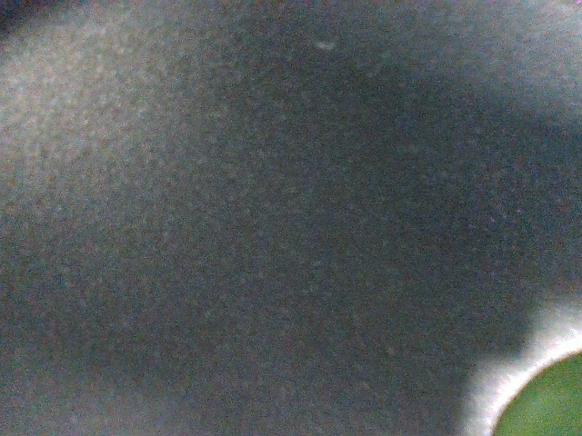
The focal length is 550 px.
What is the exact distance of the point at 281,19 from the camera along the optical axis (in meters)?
0.093

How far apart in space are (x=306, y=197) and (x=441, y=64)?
0.031m

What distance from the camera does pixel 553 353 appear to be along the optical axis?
93 mm

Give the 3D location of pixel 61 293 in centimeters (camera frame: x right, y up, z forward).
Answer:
(-3.9, -1.3, 9.5)

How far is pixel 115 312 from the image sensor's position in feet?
0.310

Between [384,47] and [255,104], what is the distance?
0.92 inches

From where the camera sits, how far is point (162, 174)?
9.4cm

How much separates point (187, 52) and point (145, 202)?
2.6cm

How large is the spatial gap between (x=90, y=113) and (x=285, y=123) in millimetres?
33

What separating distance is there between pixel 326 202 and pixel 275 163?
1.1 centimetres

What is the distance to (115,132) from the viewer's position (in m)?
0.094

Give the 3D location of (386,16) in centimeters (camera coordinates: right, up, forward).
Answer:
(1.6, 3.4, 9.2)

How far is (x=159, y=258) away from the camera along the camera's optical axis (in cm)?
9.4

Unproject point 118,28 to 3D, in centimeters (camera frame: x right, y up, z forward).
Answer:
(-2.9, 3.2, 9.3)

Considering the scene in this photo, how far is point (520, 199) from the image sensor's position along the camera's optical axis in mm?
93

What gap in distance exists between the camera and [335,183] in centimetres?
9.3

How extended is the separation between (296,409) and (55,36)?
75mm

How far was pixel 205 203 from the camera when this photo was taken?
0.094 meters
